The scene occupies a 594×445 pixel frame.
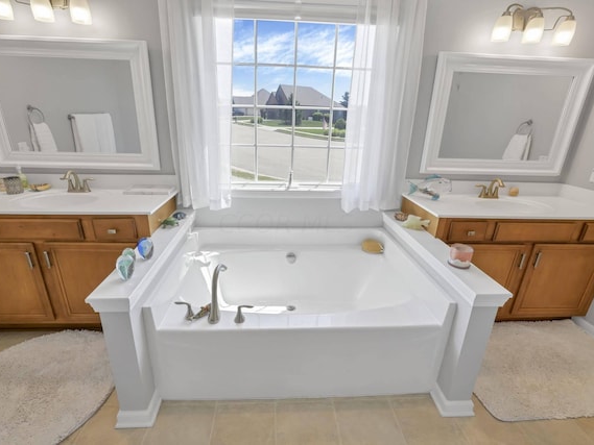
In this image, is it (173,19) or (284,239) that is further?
(284,239)

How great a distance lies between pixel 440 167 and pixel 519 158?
63 cm

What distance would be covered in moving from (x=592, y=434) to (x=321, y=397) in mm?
1284

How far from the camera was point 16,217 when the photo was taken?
5.36 ft

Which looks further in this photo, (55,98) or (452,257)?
(55,98)

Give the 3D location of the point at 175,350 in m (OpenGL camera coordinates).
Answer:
(-0.57, -0.60, -1.37)

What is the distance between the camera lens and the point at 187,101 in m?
1.87

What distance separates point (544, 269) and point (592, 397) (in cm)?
75

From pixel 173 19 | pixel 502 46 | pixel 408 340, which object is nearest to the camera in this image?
pixel 408 340

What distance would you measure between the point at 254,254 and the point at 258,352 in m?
0.85

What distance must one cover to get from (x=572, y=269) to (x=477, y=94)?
1.35m

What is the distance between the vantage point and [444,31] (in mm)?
1980

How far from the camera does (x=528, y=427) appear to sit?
1480mm

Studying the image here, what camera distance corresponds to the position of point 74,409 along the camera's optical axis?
144 cm

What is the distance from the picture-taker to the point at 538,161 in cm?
236

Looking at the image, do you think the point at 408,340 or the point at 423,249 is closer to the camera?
the point at 408,340

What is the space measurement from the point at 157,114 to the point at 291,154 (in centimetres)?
97

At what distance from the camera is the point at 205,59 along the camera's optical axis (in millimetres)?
1770

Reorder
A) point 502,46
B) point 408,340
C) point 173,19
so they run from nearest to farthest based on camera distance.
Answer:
1. point 408,340
2. point 173,19
3. point 502,46

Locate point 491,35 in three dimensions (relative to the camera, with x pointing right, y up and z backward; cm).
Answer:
(128, 124, -203)

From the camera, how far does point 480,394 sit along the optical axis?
1.63 m

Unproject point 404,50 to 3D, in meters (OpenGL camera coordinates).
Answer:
(0.67, 1.07, -1.88)

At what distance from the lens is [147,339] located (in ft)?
4.42
